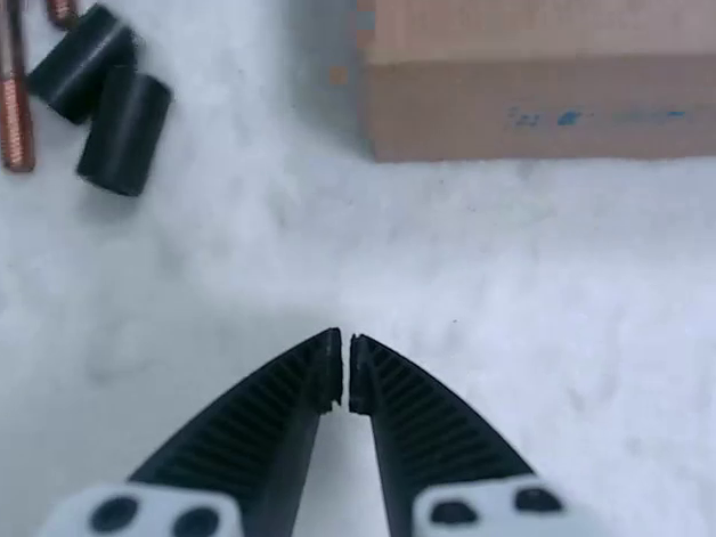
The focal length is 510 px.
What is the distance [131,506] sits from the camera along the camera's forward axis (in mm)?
75

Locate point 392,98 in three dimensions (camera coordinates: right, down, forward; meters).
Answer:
(0.009, -0.042, 0.127)

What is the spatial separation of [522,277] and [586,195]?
0.033 metres

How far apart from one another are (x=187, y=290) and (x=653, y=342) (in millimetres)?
143

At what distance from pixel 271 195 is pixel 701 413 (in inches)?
5.77

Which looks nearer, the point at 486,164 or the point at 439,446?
the point at 439,446

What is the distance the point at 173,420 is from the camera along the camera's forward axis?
0.156 metres

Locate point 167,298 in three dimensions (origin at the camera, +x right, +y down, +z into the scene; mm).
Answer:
(-59, 9, 160)

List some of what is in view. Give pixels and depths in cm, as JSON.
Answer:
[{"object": "box wall", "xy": [539, 102], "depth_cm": 12.9}]

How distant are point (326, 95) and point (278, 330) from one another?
0.250ft

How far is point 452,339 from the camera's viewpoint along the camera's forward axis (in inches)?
6.19

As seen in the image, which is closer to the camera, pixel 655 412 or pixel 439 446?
pixel 439 446

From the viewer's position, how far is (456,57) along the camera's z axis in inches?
4.42

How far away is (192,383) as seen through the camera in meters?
0.157

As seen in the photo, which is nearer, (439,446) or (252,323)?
(439,446)

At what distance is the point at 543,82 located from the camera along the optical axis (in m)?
0.120

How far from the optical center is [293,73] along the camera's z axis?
6.53 inches

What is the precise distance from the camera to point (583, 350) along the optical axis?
15.5cm
